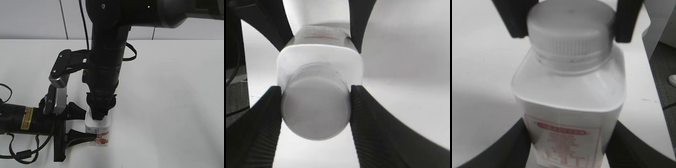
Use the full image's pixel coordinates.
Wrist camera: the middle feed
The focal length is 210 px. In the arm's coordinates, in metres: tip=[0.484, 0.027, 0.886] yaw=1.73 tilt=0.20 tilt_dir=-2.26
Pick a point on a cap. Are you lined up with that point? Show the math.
Cap: pixel (316, 109)
Spot straight below the gripper: (316, 101)
Error right in the image ≈ 0.001 m
Error up in the image ≈ 0.002 m
Image right, in the arm's axes = (cos(yaw), sin(yaw)) = (cos(1.73), sin(1.73)) = (-0.159, 0.987)
Image up, in the arm's axes = (-sin(yaw), cos(yaw)) = (-0.987, -0.159)
Move = error right * image right + error up * image up = 0.001 * (-0.159, 0.987) + 0.002 * (-0.987, -0.159) = (-0.002, 0.001) m
Goal = tip + move = (0.484, 0.027) + (-0.002, 0.001) = (0.482, 0.028) m
Distance to move = sqrt((-0.002)^2 + 0.001^2) = 0.002 m
Lined up (within 0.02 m)? 0.002 < 0.02, so yes
